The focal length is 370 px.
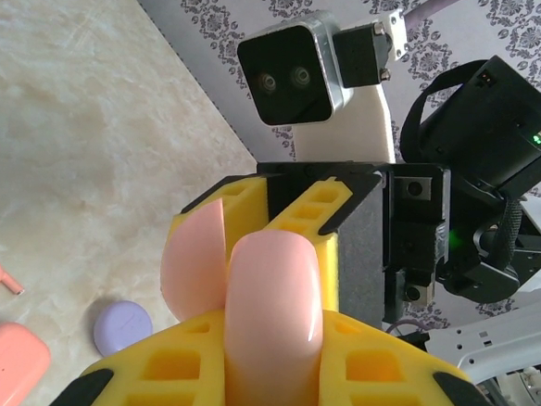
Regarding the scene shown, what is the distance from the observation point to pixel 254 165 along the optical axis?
0.675 m

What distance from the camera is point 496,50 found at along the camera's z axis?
573 millimetres

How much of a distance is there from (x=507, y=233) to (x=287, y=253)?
199 mm

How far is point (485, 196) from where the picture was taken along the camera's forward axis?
0.675 ft

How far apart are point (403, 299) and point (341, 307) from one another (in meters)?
0.065

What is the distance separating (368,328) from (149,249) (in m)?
0.338

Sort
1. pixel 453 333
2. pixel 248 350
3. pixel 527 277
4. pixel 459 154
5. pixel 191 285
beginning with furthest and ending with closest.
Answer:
1. pixel 453 333
2. pixel 527 277
3. pixel 459 154
4. pixel 191 285
5. pixel 248 350

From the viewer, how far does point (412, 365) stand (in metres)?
0.065

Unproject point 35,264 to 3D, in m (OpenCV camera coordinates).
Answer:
(-0.184, 0.048, 0.283)

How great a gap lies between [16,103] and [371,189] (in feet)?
1.192

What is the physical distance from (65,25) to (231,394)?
532 millimetres

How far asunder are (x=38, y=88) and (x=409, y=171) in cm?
38.5

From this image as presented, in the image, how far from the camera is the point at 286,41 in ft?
0.484

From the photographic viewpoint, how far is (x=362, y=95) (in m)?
0.160

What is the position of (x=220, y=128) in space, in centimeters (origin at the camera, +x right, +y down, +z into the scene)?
(-8.8, -13.3, 64.8)

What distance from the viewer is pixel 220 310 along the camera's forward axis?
0.280 feet

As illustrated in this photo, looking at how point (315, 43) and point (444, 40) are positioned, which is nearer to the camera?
point (315, 43)

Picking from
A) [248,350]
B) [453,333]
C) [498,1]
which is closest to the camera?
[248,350]

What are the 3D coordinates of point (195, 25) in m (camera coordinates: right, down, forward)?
(-0.145, -0.345, 0.700)

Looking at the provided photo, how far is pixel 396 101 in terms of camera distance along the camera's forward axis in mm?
644

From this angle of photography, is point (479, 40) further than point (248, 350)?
Yes

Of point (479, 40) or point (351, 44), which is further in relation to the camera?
point (479, 40)

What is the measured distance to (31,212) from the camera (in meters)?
0.300
